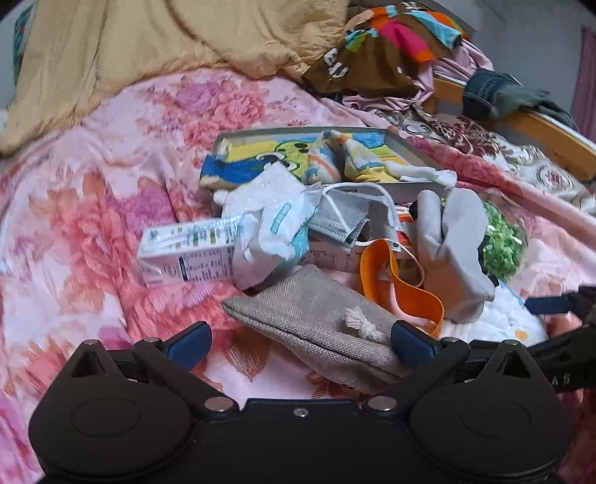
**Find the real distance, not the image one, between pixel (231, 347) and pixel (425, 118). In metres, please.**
0.622 m.

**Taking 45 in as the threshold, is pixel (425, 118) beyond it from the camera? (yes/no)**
No.

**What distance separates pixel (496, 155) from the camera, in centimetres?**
41.0 cm.

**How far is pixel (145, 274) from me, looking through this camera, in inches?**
8.5 in.

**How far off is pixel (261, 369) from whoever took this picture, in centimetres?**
16.7 cm.

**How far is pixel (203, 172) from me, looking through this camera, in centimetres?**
33.7 cm.

